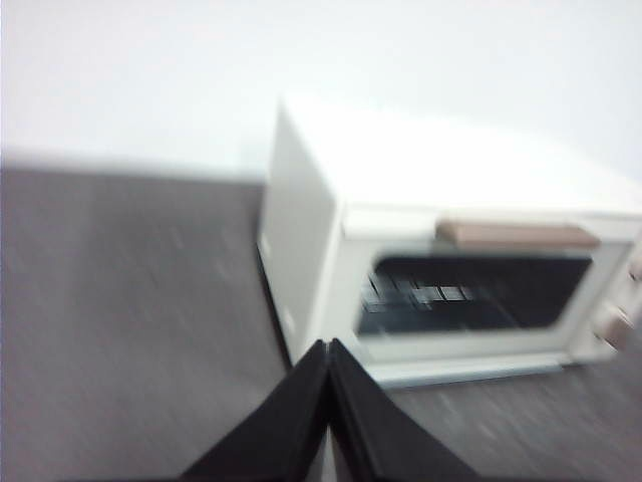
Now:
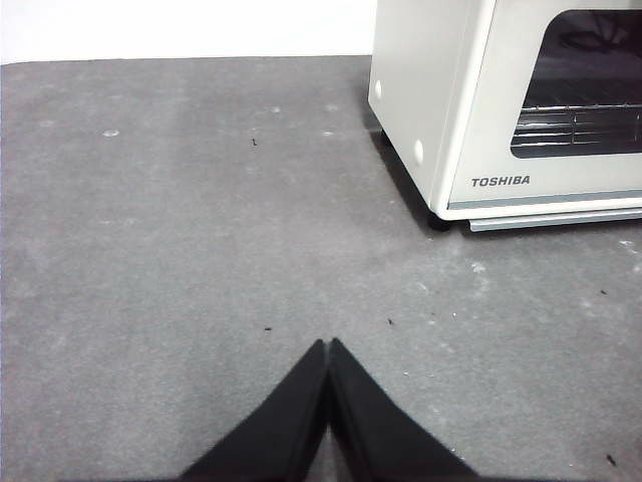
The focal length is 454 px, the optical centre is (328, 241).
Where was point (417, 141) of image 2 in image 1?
[290, 315]
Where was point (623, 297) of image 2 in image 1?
hidden
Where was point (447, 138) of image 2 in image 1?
[310, 329]
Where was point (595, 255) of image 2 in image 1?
[419, 412]
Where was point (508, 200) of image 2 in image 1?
hidden
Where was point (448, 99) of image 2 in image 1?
[311, 302]
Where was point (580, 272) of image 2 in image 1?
hidden
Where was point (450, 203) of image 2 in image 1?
hidden
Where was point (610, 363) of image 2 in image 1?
out of view
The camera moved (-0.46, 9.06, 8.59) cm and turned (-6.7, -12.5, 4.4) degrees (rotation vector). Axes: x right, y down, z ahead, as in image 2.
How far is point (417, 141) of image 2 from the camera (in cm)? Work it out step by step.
In image 1: (290, 315)
Lens distortion: small
Corrected for the turn = (290, 315) rotated by (6.7, 12.5, -4.4) degrees = (393, 260)
Disparity in y = 260 - 141 = 119 px
Pixels from centre = 260 - 241 = 19 px
Depth = (focal length * move down - pixels from centre * move ahead) / disparity = (454 * 9.06 - 19 * 8.59) / 119 = (4113.24 - 163.21) / 119 = 3950.03 / 119 = 33.2 cm
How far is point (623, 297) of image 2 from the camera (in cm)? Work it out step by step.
In image 1: hidden, so can't triangulate
Estimated depth: about 30.0 cm
